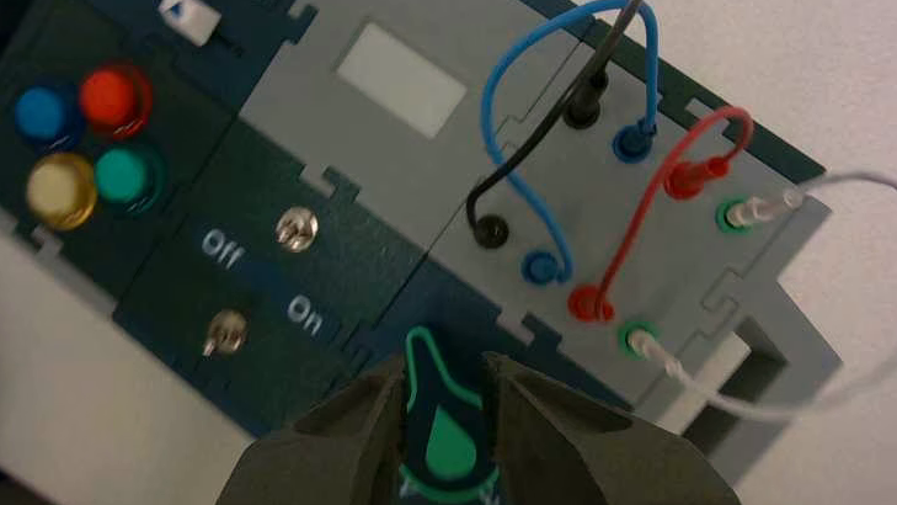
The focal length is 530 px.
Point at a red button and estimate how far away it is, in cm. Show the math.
Location: (116, 97)
Opposite edges: (116, 65), (116, 138)
Apparent size = 138 - 65 = 73 px
Actual size ≈ 3.0 cm
Depth = focal length × actual size / apparent size = 530 × 3.0 / 73 = 21.8 cm
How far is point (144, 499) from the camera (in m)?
0.34
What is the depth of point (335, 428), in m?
0.09
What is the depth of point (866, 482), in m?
0.27
